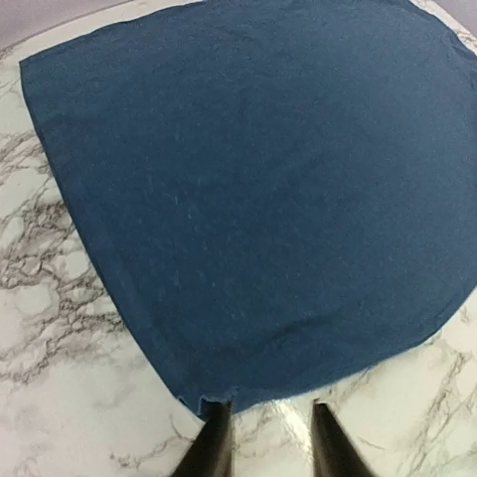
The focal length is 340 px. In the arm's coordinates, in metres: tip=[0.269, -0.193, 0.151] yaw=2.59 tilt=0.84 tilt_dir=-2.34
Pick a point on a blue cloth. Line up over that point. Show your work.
Blue cloth: at (281, 173)
Spot straight below the gripper: (228, 393)
Gap right in the picture: about 0.043 m
Gap up in the picture: about 0.182 m
Picture right, in the arm's axes = (cos(yaw), sin(yaw)) = (cos(2.59), sin(2.59)) = (-0.852, 0.524)
Picture up, in the arm's axes = (-sin(yaw), cos(yaw)) = (-0.524, -0.852)
Move = gap right * picture right + gap up * picture up = 0.043 * (-0.852, 0.524) + 0.182 * (-0.524, -0.852) = (-0.132, -0.133) m
New position = tip + move = (0.269, -0.193) + (-0.132, -0.133) = (0.137, -0.326) m
Distance to move = sqrt((-0.132)^2 + (-0.133)^2) = 0.187 m
Lined up already (within 0.02 m)? 0.187 >= 0.02, so no
